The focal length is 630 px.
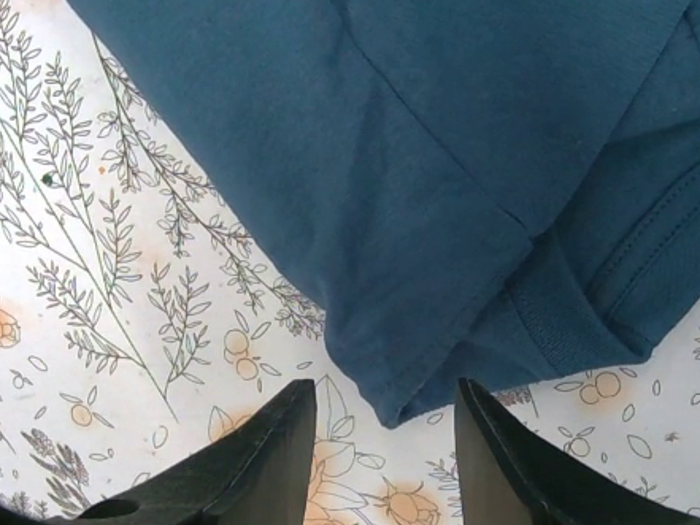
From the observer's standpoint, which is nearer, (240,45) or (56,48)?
(240,45)

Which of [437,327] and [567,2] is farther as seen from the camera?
[437,327]

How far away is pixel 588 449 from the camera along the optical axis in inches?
7.78

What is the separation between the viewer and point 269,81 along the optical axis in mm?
171

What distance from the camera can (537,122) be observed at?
0.17 meters

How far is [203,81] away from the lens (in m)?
0.17

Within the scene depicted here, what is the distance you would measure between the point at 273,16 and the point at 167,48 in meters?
0.03

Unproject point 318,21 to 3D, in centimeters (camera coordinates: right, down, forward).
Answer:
(-0.8, -6.3, 16.9)

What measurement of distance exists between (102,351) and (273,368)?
0.221ft

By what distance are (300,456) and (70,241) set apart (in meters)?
0.14

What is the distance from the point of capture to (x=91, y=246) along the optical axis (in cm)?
22.5

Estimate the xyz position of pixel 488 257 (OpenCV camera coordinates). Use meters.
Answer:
(0.038, -0.001, 0.172)

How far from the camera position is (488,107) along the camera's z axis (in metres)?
0.17

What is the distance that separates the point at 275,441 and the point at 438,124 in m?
0.10

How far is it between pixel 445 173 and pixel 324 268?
4.4 cm

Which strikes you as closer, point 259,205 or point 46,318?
point 259,205

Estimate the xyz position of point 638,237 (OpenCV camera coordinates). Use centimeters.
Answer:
(8.3, -0.7, 17.4)

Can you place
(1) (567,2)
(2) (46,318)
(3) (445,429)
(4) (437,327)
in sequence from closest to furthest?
(1) (567,2)
(4) (437,327)
(3) (445,429)
(2) (46,318)

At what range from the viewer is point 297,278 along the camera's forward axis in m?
0.20

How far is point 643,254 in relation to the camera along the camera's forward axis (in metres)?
0.17

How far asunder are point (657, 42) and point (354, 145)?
0.08 m

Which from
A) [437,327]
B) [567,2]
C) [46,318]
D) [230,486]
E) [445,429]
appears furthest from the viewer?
[46,318]

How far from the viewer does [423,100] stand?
170mm
